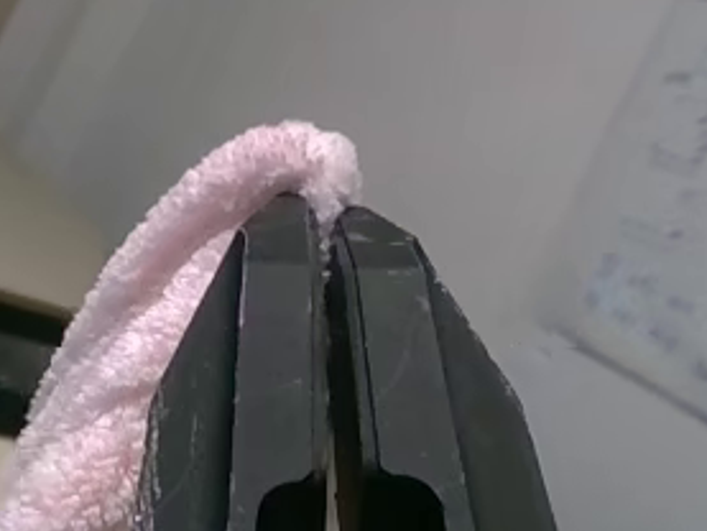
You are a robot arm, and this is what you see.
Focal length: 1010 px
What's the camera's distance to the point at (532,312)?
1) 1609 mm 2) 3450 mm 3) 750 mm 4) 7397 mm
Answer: 1
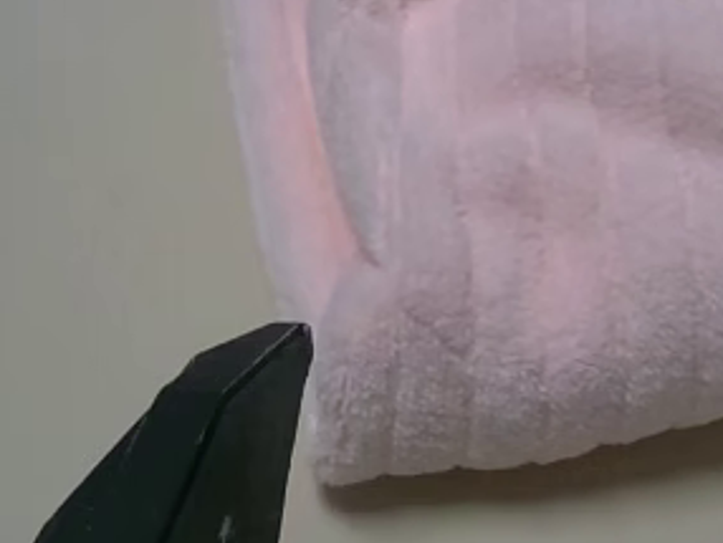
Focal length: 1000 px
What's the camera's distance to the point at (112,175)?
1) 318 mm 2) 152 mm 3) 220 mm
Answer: 3
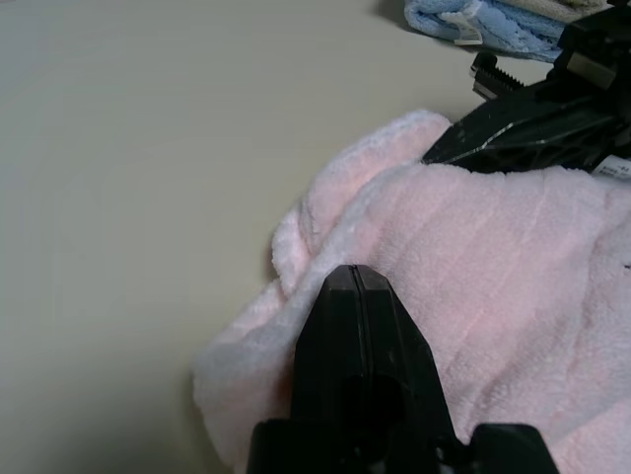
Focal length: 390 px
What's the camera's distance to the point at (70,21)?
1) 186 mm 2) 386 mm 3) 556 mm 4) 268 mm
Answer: 4
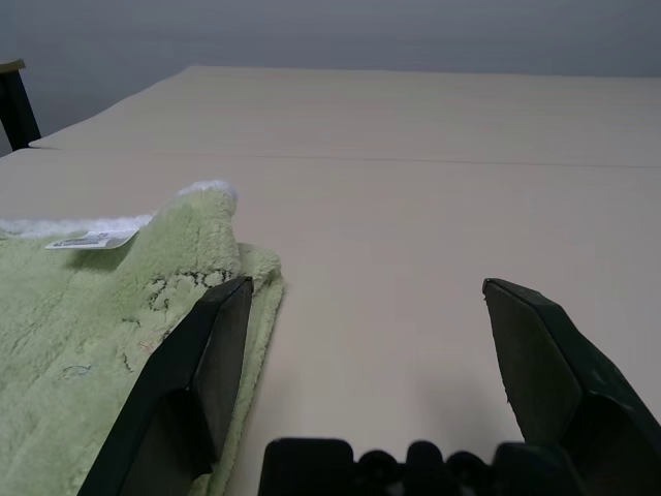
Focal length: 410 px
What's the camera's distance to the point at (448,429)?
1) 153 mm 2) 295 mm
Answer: 1
